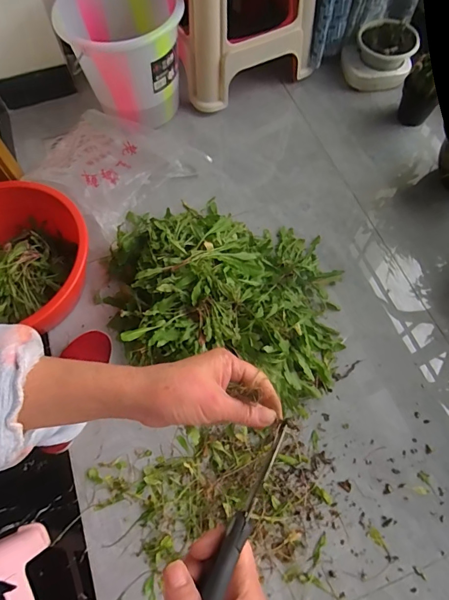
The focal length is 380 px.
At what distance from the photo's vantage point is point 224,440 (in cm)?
72.8

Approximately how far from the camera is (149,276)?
0.76 meters

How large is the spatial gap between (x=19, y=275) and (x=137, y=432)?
1.339ft

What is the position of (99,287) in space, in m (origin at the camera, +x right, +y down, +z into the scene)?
(-0.284, -0.028, 0.866)

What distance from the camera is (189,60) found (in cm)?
103.1

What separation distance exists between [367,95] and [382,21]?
0.655 ft

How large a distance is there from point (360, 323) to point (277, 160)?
1.609 feet

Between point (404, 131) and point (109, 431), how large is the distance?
1.06m

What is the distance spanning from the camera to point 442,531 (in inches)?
25.84

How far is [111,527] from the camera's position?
0.68 m

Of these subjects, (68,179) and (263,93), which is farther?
(263,93)

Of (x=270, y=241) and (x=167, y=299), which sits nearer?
(x=167, y=299)

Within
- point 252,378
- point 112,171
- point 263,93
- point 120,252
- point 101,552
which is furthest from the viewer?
point 263,93

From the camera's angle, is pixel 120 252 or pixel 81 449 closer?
pixel 81 449

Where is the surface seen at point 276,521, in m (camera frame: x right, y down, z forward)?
(0.092, 0.388, 0.669)

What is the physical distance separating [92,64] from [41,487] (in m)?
0.90

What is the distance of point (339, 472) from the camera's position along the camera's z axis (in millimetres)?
701

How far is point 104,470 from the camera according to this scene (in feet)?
2.34

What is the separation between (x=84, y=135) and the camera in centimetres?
95.8

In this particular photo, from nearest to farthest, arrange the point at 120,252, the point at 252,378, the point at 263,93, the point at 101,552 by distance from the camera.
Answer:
1. the point at 252,378
2. the point at 101,552
3. the point at 120,252
4. the point at 263,93

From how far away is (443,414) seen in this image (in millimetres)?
726

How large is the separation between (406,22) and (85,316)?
3.783ft

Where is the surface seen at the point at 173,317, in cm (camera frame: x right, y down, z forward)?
(-9.9, 3.5, 73.8)
